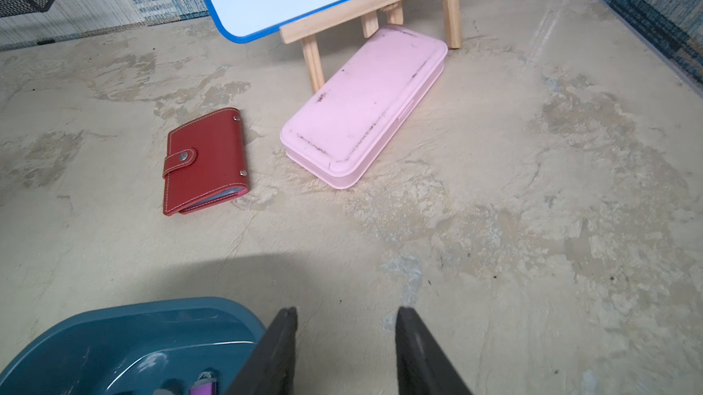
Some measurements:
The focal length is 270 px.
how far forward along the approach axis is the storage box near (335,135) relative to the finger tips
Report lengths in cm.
17.6 cm
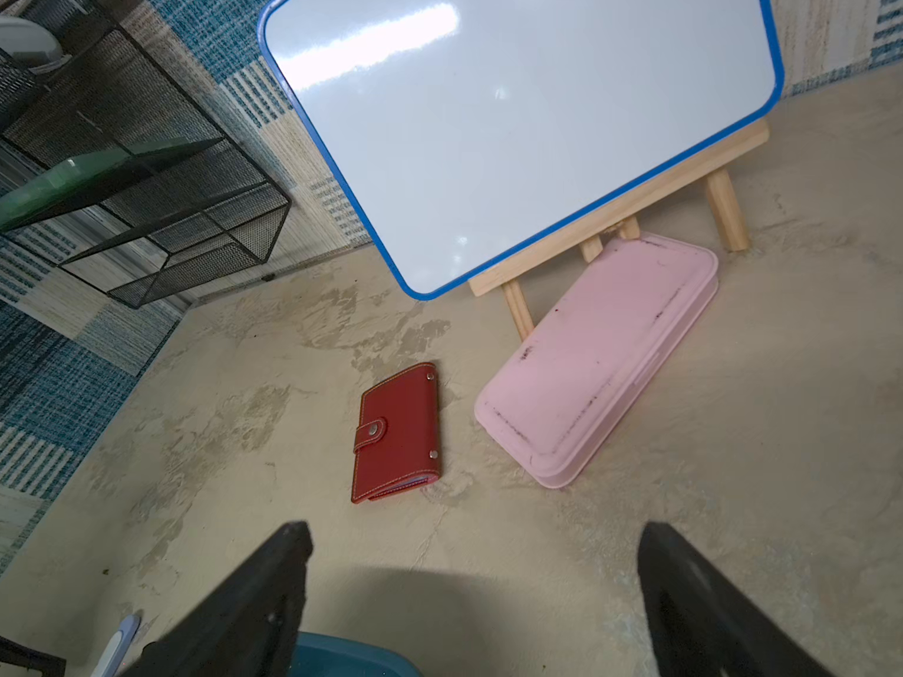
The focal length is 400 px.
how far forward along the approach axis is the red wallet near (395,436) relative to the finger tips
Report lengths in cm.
20.2 cm
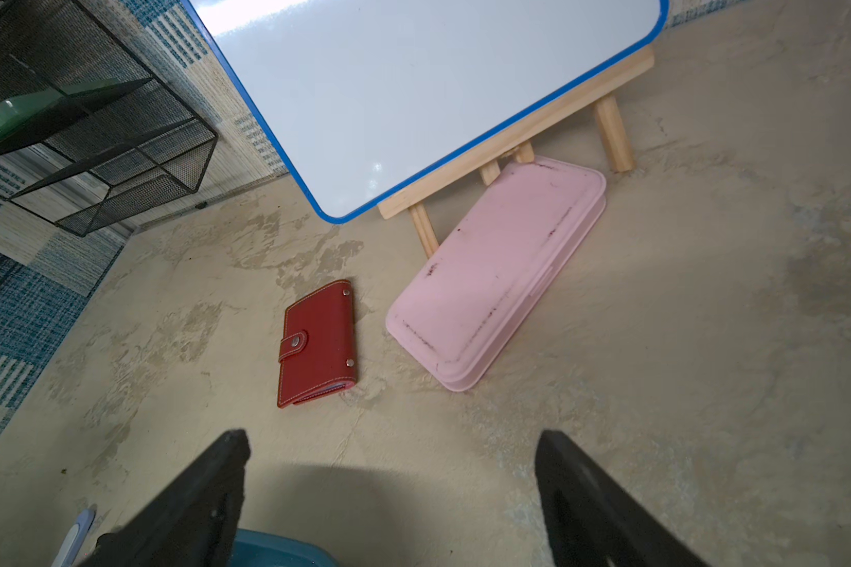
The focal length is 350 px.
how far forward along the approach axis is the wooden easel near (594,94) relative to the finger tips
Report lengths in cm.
21.7 cm
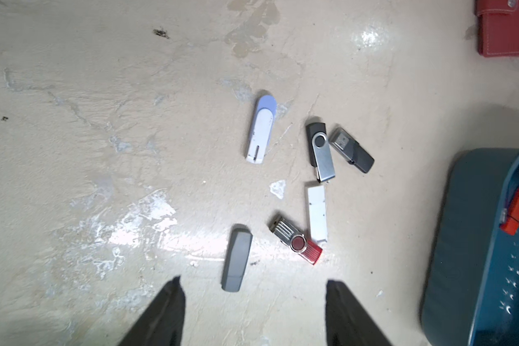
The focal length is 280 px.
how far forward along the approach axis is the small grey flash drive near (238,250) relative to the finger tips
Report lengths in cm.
12.1 cm
